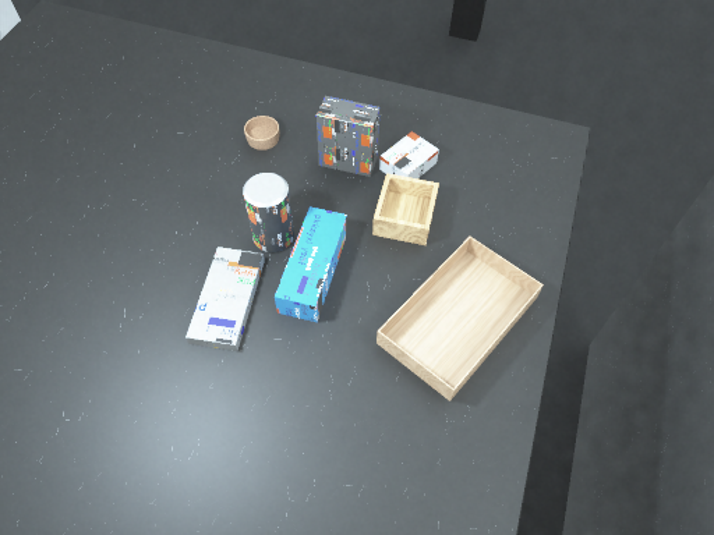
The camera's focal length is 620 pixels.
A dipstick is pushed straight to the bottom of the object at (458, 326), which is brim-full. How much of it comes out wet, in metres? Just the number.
0.04

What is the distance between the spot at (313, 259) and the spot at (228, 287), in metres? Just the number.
0.13

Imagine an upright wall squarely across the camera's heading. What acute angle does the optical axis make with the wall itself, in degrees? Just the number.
33

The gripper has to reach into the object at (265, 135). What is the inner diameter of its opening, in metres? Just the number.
0.06

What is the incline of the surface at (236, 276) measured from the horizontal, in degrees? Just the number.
0

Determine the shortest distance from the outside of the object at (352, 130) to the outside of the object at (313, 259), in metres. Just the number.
0.13

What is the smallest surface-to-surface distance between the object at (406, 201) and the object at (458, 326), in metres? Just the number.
0.05

